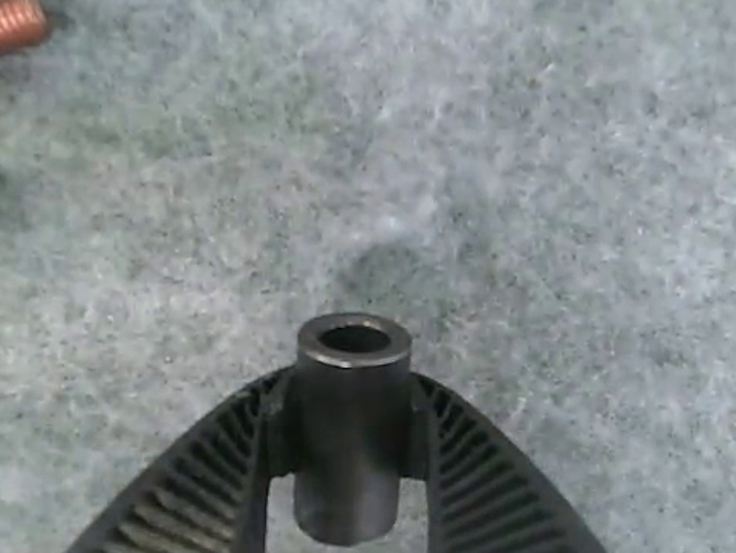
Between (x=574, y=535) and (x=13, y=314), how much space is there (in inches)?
4.41

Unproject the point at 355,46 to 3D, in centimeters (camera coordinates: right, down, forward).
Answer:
(-0.3, -4.9, 14.9)

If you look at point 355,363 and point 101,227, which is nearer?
point 355,363

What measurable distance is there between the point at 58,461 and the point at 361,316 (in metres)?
0.067

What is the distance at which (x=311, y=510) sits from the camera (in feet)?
0.393

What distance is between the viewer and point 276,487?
14.2cm

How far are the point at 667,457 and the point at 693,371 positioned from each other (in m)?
0.020

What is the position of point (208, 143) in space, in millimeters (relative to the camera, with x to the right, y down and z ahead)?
(-33, -28, 145)

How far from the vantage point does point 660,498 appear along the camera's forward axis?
0.151m

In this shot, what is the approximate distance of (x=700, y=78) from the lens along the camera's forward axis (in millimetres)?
157

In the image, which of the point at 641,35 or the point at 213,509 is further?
the point at 641,35

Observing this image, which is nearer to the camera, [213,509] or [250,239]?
[213,509]

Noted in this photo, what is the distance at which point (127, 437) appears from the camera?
0.458 ft

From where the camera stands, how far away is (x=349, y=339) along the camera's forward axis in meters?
0.123

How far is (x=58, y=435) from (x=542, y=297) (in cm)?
10.3

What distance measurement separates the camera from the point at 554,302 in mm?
150

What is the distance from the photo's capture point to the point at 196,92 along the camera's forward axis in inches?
5.71
